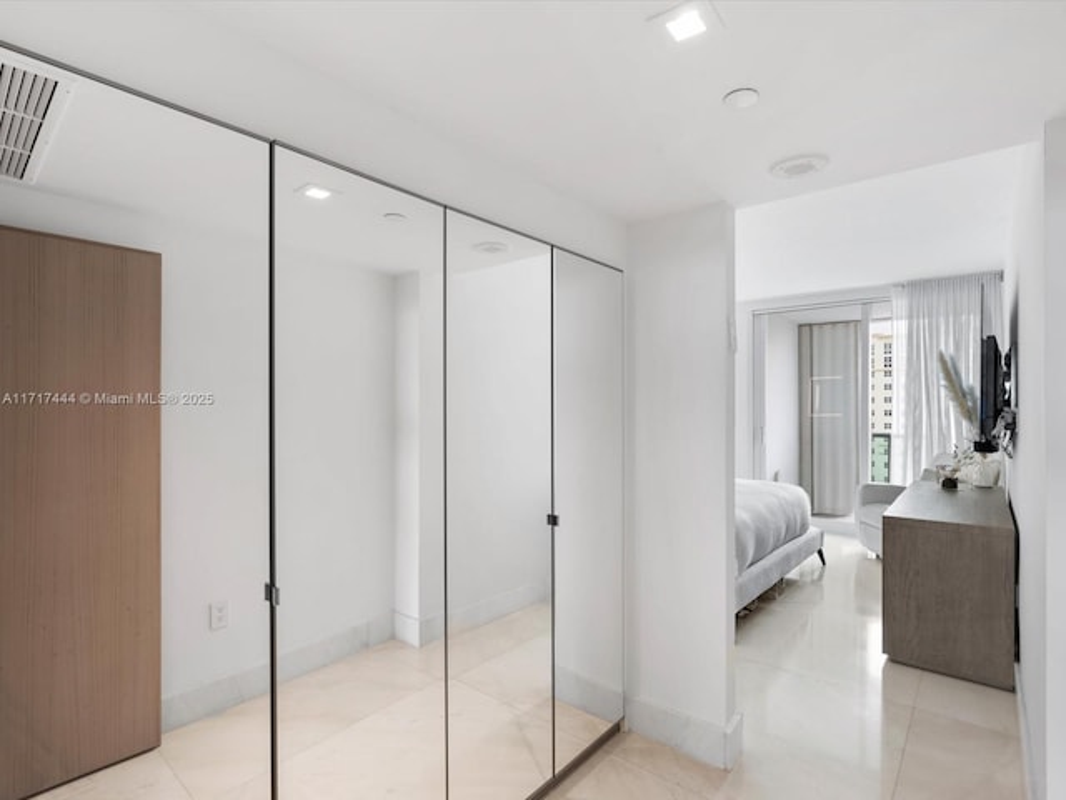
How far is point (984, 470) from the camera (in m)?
4.285
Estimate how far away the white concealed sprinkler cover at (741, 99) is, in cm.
157.7
